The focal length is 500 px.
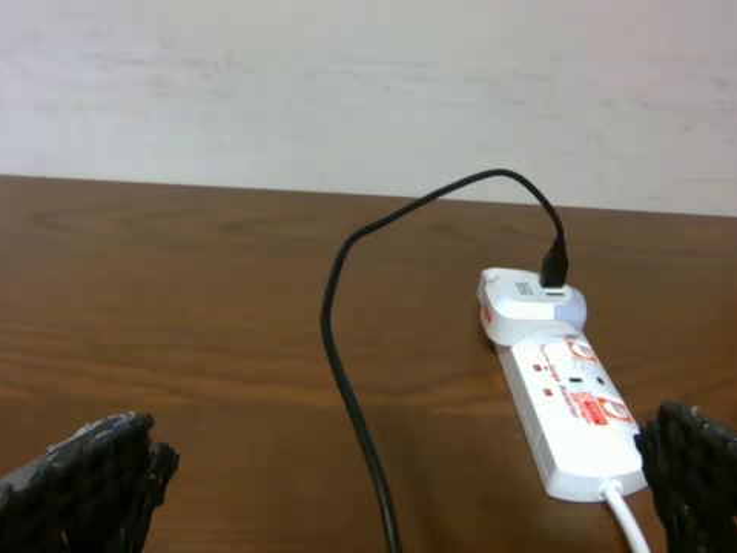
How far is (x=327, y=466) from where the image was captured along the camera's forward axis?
28.3 cm

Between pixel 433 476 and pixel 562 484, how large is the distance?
0.069 metres

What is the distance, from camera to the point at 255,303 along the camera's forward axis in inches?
16.22

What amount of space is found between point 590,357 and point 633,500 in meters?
0.098

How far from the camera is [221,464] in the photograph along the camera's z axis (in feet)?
0.922

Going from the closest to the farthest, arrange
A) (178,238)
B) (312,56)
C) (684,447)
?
(684,447) → (178,238) → (312,56)

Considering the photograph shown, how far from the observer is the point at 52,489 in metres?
0.071

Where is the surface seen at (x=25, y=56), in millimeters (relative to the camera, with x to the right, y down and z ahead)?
(-365, -235, 538)

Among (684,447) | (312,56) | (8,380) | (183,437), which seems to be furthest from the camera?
(312,56)

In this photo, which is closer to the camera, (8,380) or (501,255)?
(8,380)

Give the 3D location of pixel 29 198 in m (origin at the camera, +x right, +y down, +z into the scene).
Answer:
(-0.374, -0.086, 0.559)

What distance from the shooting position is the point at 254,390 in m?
0.330

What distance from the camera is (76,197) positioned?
0.569 meters

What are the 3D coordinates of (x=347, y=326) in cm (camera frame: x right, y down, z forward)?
(-1.6, 3.9, 39.1)

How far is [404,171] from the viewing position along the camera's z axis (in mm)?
602

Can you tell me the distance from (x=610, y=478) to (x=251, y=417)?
0.209 metres

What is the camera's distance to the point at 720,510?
77mm

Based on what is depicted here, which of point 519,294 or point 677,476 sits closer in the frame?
point 677,476

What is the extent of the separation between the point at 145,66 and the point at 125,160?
0.115 metres

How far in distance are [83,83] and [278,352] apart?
41.0 cm

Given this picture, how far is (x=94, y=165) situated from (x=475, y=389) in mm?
522

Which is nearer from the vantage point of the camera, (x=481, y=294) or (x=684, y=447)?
(x=684, y=447)

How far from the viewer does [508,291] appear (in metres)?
0.343
